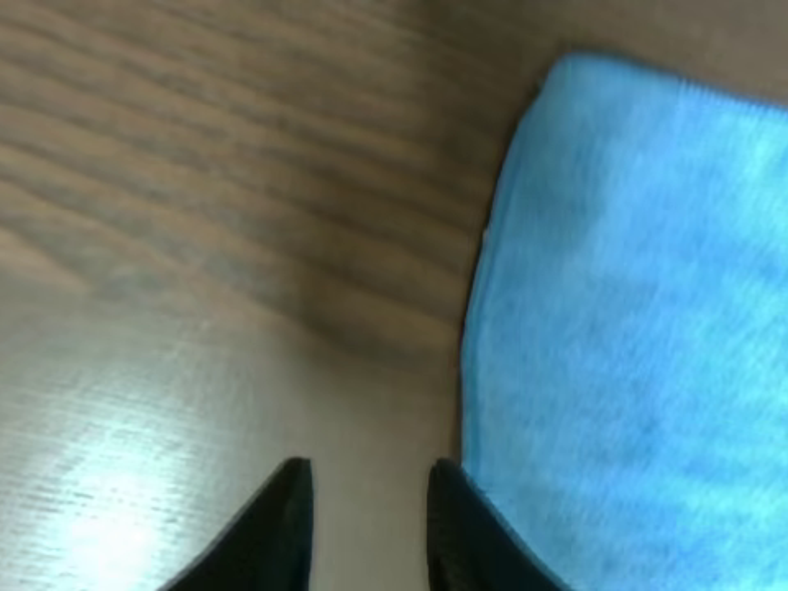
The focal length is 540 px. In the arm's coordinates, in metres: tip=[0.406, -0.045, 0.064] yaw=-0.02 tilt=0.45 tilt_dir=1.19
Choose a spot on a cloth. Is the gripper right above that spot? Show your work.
Cloth: at (677, 330)
Where the gripper would land: (322, 392)
Offset right in the image ≈ 0.125 m
Offset up in the image ≈ 0.019 m
Image right, in the arm's axes = (cos(yaw), sin(yaw)) = (cos(-0.02), sin(-0.02)) = (1.000, -0.020)
Image up, in the arm's axes = (-sin(yaw), cos(yaw)) = (0.020, 1.000)
Move = offset right · image right + offset up · image up = 0.125 · (1.000, -0.020) + 0.019 · (0.020, 1.000) = (0.125, 0.017) m
New position = tip + move = (0.406, -0.045) + (0.125, 0.017) = (0.531, -0.028) m
Distance to move = √(0.125² + 0.017²) = 0.126 m
Lined up (within 0.02 m)? 0.126 ≥ 0.02, so no
